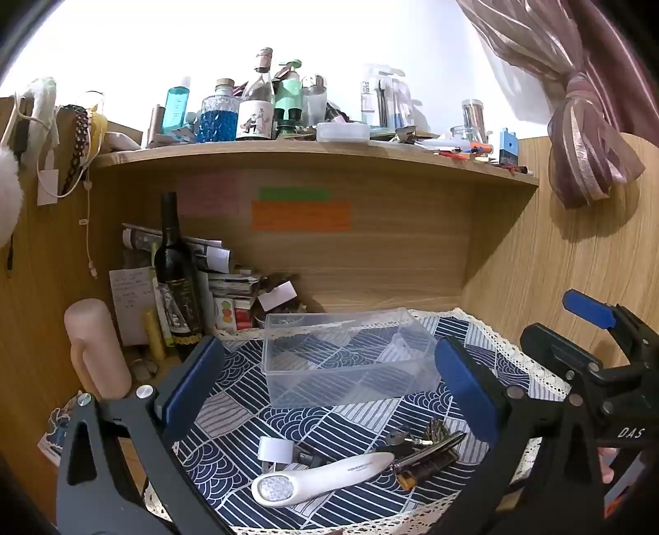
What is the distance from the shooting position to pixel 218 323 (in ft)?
1.42

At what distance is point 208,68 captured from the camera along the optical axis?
0.40m

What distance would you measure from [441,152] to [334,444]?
41.0 centimetres

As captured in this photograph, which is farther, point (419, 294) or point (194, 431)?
point (419, 294)

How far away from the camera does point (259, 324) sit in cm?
46.8

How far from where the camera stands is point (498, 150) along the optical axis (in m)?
0.38

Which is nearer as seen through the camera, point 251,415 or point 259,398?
point 251,415

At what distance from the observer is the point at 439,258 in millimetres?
576

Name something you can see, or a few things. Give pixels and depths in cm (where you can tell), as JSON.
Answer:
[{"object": "small white block", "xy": [276, 450], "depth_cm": 20.4}, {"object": "blue patterned cloth", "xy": [330, 424], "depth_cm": 27.9}, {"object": "wooden shelf", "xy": [313, 159]}, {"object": "clear plastic divided box", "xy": [346, 358]}, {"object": "pink cup", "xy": [99, 350]}, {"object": "white handheld light", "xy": [321, 478], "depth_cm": 17.8}]

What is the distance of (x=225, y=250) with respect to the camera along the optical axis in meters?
0.40

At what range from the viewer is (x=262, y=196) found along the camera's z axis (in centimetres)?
49.0

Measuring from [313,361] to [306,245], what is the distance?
240mm

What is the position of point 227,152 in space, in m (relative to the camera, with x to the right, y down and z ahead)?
(-0.123, -0.138, 0.267)

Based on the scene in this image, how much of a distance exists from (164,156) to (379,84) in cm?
41.2

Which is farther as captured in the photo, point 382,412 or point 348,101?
point 348,101

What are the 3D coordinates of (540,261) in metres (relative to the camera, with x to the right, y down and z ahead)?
(0.383, -0.007, 0.340)

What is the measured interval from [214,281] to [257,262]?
0.13 m

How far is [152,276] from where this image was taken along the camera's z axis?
360 mm
